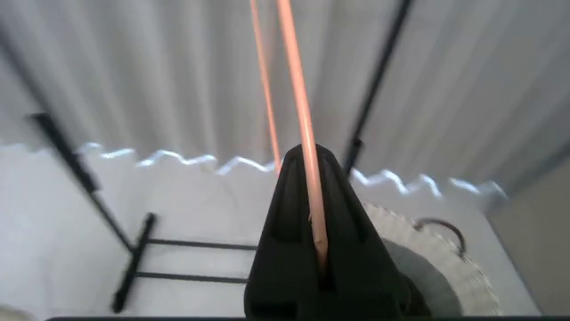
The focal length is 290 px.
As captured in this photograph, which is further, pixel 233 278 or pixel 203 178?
pixel 203 178

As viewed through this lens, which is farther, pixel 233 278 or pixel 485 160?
pixel 485 160

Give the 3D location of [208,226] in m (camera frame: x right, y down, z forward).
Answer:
(-0.329, 0.306, 1.335)

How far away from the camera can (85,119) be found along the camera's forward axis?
1.409 meters

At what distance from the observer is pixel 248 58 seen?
1138 mm

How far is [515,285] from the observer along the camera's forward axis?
4.106 feet

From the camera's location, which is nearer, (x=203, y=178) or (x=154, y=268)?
(x=154, y=268)

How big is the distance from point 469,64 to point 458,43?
10.3 cm

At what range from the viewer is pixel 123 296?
1.088 meters

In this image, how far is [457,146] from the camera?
1.360 meters

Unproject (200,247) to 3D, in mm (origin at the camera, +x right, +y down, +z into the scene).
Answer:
(-346, 378, 1260)

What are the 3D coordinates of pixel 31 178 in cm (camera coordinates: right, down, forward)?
(-121.7, 9.0, 141.1)

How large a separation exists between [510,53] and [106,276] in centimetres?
175.1

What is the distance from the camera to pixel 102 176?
4.789 ft

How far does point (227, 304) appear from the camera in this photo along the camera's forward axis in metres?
1.119

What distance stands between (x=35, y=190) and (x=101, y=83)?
630 millimetres

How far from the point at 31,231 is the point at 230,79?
1082 mm

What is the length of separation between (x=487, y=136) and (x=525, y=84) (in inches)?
10.86

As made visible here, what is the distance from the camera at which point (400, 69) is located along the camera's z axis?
1116 mm

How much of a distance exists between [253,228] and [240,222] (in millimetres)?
71

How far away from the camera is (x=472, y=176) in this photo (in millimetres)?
1509
